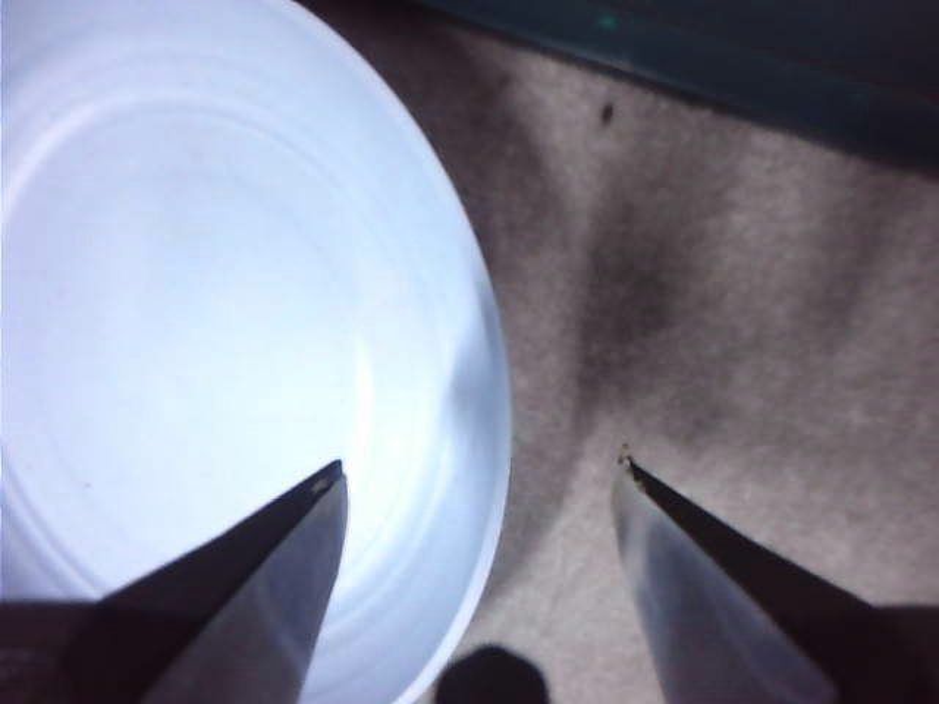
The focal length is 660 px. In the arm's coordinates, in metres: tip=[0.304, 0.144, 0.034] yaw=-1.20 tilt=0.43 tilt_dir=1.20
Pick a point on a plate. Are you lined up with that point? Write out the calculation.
Plate: pixel (250, 301)
Going straight down, the gripper lands at: (488, 470)
Gap right in the image ≈ -0.067 m
Gap up in the image ≈ 0.034 m
Image right, in the arm's axes = (cos(yaw), sin(yaw)) = (cos(-1.20), sin(-1.20)) = (0.362, -0.932)
Image up, in the arm's axes = (-sin(yaw), cos(yaw)) = (0.932, 0.362)
Move = gap right · image right + gap up · image up = -0.067 · (0.362, -0.932) + 0.034 · (0.932, 0.362) = (0.007, 0.075) m
Target = tip + move = (0.304, 0.144) + (0.007, 0.075) = (0.311, 0.219) m
Distance to move = √(0.007² + 0.075²) = 0.075 m
Lined up (within 0.02 m)? 0.075 ≥ 0.02, so no
